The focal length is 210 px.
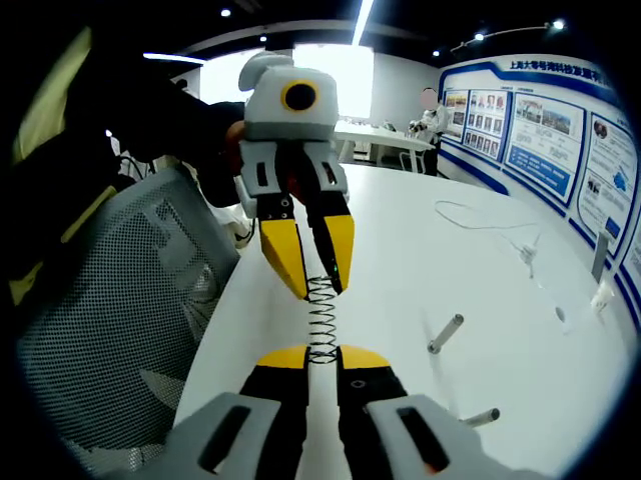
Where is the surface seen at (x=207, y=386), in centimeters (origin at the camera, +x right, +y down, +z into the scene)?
(-11.0, 13.2, 14.4)

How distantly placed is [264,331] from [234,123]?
23.3cm

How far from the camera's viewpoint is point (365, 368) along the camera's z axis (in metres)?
0.081

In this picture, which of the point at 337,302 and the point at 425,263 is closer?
the point at 337,302

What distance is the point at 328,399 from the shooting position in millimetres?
150

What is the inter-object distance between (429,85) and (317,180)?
4991mm

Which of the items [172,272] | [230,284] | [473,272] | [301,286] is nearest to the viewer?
[301,286]

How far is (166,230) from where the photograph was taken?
0.647 ft

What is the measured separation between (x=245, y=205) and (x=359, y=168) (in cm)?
65.0

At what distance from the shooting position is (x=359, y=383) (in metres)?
0.070

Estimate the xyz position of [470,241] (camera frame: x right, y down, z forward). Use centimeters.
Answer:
(30.6, -1.2, 36.7)

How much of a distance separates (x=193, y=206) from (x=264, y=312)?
166mm

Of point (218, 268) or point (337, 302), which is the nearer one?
point (337, 302)

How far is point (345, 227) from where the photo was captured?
13.2cm

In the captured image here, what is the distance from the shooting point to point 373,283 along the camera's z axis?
27.0 cm

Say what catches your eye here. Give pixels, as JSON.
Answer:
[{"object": "grey mesh chair", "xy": [109, 300]}]

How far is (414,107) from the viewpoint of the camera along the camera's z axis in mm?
3413

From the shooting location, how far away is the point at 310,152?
158 millimetres
